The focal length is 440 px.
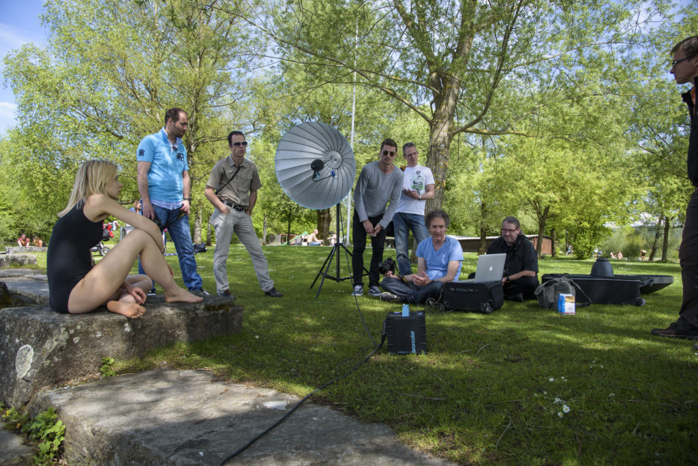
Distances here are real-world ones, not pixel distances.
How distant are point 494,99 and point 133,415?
1222cm

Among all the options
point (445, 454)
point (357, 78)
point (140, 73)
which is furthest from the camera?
point (140, 73)

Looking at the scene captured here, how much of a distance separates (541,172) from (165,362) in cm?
2978

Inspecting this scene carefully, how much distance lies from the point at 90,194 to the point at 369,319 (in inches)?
124

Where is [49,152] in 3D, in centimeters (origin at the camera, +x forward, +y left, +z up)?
(2408, 1625, 438)

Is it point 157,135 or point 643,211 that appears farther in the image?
point 643,211

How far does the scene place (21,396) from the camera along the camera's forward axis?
3.04 meters

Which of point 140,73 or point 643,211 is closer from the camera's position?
point 140,73

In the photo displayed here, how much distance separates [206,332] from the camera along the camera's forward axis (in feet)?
13.9

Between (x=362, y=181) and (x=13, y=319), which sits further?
(x=362, y=181)

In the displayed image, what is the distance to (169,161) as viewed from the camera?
18.9ft

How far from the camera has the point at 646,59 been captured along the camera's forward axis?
1123 centimetres

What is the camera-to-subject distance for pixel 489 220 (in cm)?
3691

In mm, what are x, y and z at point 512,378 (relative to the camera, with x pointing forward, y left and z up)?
(3162, -1168, -1037)

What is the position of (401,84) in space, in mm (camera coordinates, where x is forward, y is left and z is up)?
(12609, -1482, 4232)

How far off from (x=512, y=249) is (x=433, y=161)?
18.1ft

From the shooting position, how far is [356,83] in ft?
38.6

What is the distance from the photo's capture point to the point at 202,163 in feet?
81.6

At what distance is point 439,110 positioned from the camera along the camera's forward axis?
12.1 meters

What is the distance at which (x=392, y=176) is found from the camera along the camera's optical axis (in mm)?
7016

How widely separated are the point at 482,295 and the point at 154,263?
156 inches

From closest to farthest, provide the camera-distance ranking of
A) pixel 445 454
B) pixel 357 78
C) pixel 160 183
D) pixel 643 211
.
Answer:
pixel 445 454 < pixel 160 183 < pixel 357 78 < pixel 643 211

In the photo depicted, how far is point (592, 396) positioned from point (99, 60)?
26016 millimetres
